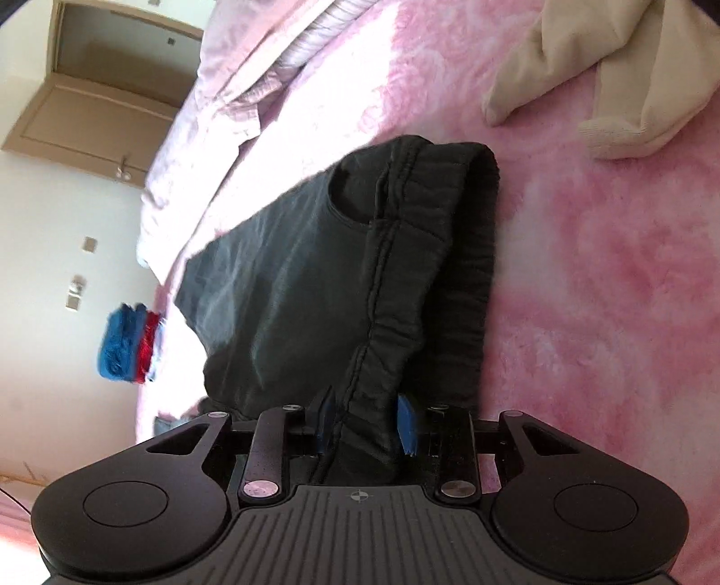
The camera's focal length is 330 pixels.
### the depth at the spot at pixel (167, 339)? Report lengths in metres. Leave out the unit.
0.741

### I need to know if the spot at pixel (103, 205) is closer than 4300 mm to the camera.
yes

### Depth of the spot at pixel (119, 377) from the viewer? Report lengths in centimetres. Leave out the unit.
83.7

